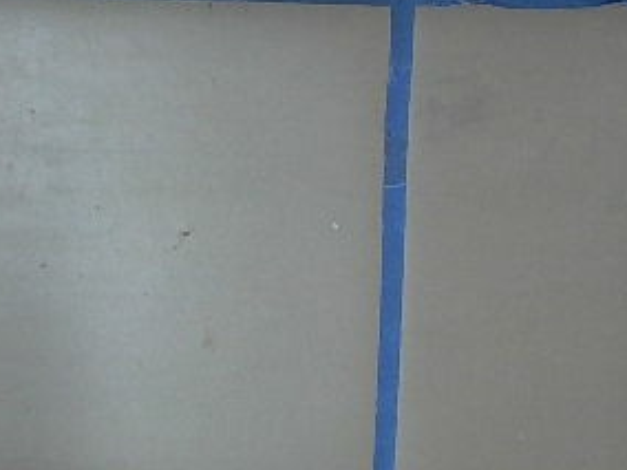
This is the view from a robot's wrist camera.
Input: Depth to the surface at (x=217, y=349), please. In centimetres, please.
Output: 48.5
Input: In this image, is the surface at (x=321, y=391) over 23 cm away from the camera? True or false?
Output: true
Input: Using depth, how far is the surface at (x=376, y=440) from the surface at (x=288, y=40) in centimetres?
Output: 19.1
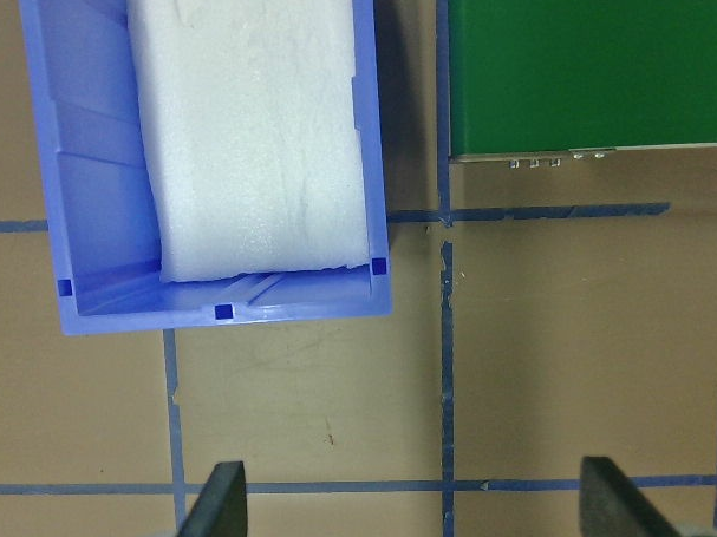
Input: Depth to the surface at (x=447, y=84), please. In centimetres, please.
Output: 44.0
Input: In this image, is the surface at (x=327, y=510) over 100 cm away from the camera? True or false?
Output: false
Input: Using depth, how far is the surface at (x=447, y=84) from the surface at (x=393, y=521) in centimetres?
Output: 37.7
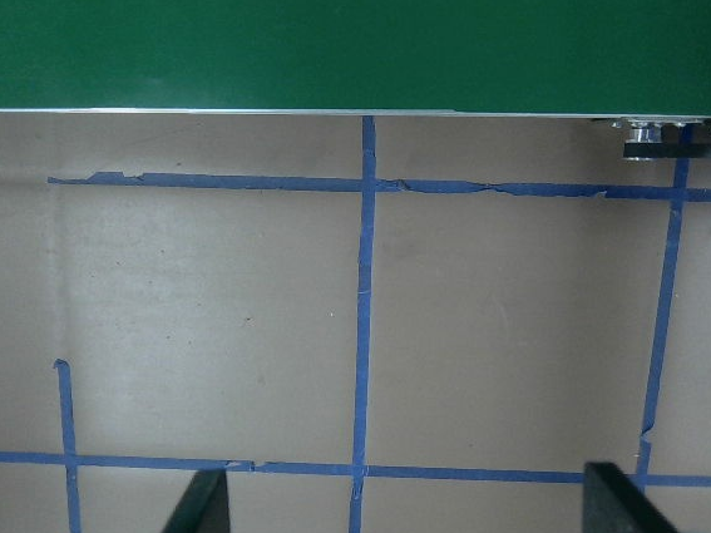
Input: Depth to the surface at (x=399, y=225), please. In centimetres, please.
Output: 45.6
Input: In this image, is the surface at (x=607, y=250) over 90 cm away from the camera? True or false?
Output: false
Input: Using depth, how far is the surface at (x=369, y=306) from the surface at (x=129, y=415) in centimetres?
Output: 22.3
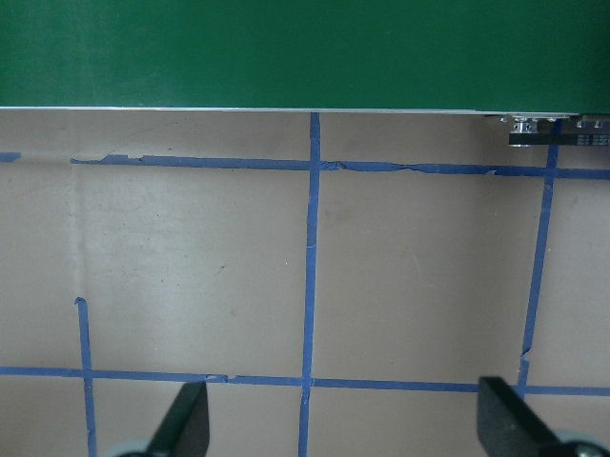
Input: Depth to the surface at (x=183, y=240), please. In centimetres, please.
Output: 46.8
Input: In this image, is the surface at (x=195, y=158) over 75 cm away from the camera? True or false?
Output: false
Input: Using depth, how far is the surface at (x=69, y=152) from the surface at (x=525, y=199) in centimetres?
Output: 46.9
